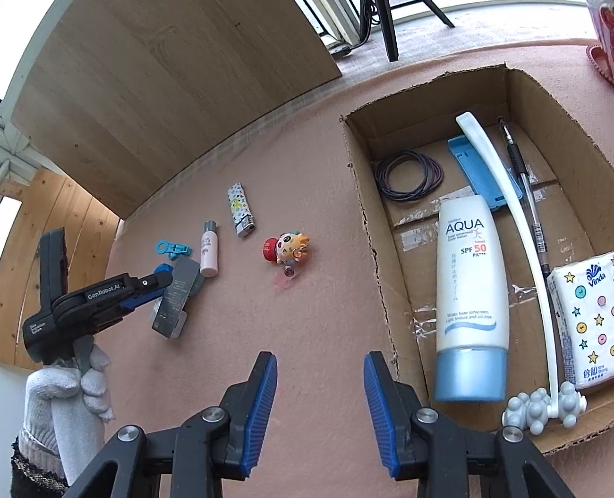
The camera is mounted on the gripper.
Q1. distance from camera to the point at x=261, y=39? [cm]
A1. 33.2 cm, roughly.

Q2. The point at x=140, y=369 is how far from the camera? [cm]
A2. The camera is 33.9 cm from the point at x=140, y=369.

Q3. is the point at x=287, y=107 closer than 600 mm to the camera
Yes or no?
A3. Yes.

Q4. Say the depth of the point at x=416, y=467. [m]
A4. Looks like 0.055 m.

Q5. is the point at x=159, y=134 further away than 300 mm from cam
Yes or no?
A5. Yes.

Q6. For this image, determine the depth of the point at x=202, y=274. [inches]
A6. Roughly 12.5 in.

